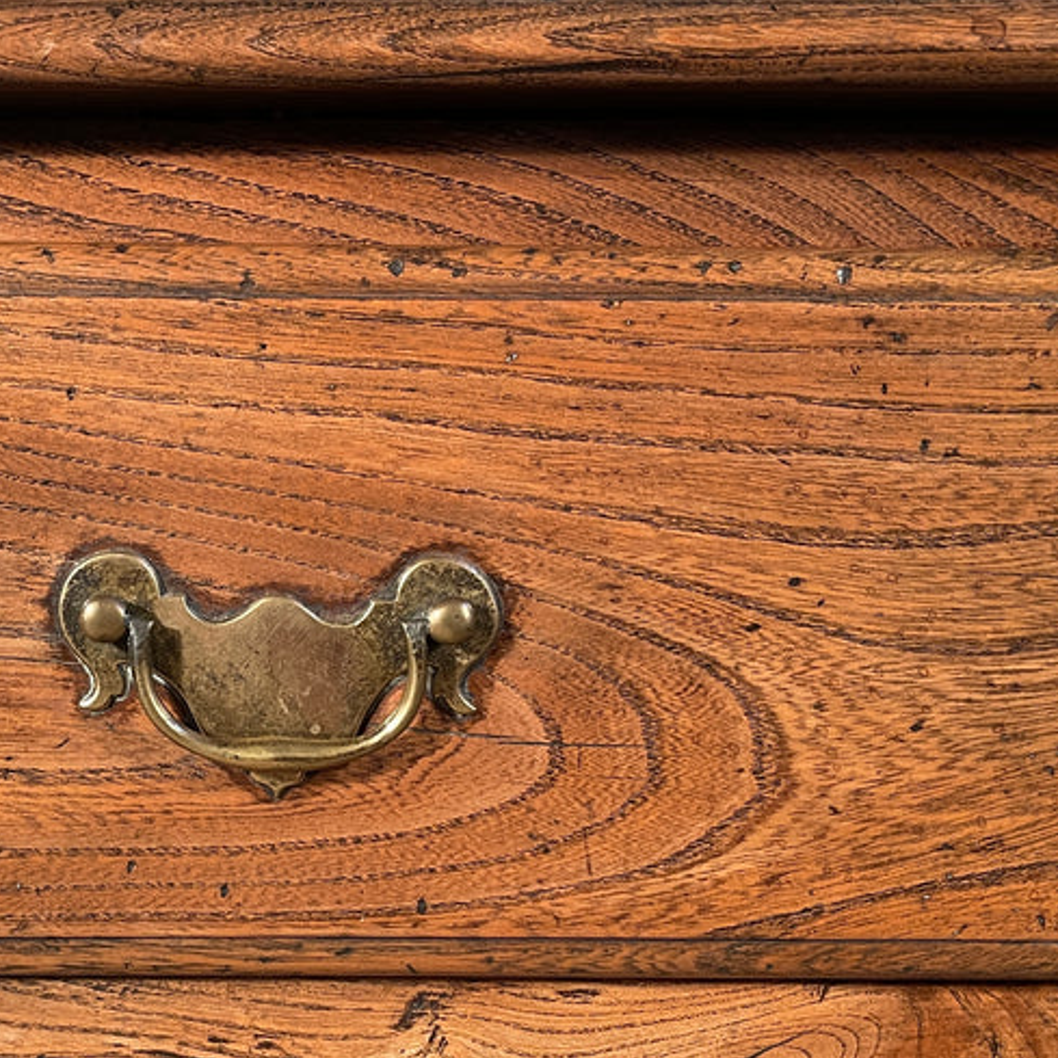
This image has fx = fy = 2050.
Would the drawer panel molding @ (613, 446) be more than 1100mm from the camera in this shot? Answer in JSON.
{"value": false}
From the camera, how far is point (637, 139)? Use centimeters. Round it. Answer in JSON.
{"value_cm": 49}
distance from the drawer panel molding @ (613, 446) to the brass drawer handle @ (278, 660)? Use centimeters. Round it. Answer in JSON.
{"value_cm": 9}
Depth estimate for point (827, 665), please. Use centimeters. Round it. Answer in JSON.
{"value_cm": 50}
